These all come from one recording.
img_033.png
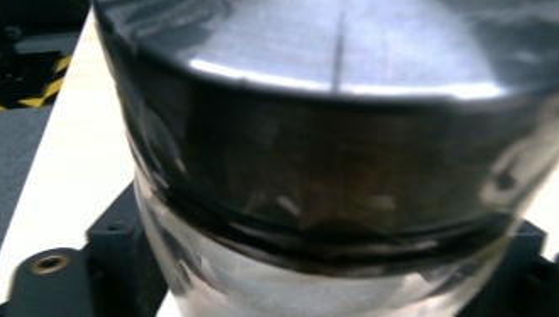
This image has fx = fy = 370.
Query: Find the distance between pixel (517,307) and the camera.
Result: 7.7 centimetres
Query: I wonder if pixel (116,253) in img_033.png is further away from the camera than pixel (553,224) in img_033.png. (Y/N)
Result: N
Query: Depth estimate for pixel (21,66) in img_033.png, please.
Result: 140.2 centimetres
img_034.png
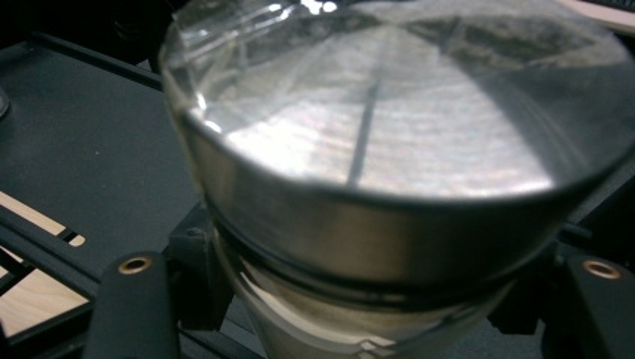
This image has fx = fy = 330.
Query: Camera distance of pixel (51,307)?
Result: 41.1 centimetres
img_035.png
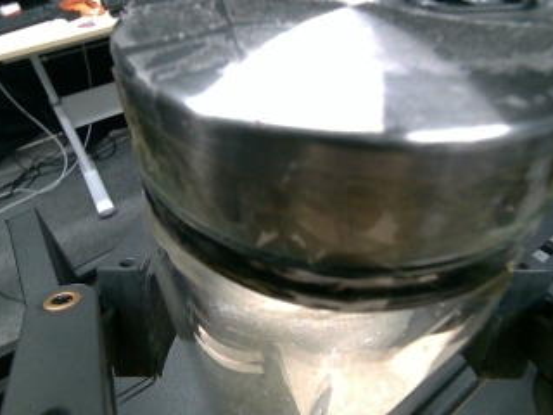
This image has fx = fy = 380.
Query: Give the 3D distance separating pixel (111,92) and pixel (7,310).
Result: 99.1 centimetres
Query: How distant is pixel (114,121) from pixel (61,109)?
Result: 47.0 centimetres
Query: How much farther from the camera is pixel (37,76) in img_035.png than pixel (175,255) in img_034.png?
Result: 153.9 centimetres
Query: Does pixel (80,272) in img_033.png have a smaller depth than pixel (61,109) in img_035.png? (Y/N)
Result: Y
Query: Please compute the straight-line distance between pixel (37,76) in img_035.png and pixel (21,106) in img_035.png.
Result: 16.6 centimetres
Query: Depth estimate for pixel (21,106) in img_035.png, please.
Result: 166.9 centimetres
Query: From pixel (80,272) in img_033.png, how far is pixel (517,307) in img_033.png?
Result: 8.7 centimetres
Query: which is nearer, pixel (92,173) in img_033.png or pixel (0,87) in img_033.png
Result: pixel (92,173) in img_033.png
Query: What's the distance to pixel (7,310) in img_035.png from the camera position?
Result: 126.9 centimetres
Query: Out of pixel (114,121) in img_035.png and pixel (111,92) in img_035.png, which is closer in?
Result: pixel (111,92) in img_035.png
